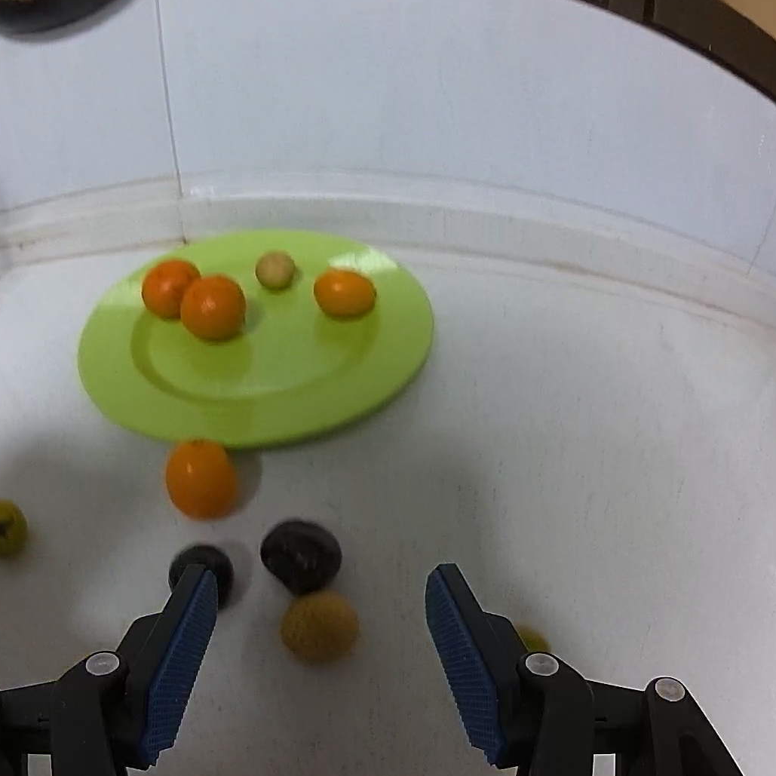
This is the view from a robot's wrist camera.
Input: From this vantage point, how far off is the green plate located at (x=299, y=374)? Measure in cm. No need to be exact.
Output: 25 cm
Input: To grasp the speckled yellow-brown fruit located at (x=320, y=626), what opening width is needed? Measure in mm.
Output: 25 mm
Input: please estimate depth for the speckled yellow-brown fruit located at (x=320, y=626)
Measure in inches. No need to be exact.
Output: 6 in
